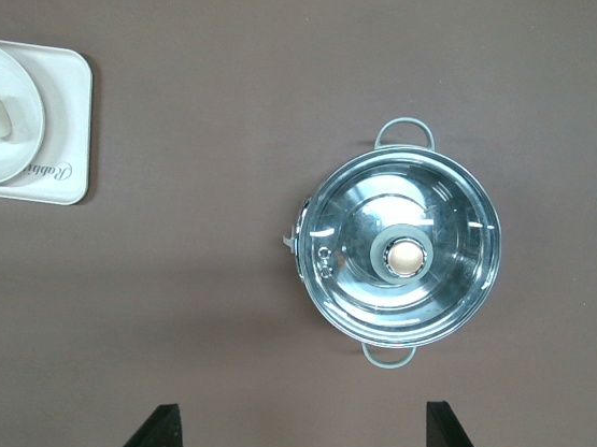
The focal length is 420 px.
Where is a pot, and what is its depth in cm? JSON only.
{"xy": [395, 241], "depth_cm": 45.2}
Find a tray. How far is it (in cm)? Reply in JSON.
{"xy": [55, 178], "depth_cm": 61.3}
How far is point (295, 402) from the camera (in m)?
0.665
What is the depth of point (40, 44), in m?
0.590
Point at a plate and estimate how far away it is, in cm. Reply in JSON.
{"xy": [10, 84], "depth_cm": 59.4}
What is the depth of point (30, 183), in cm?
61.5
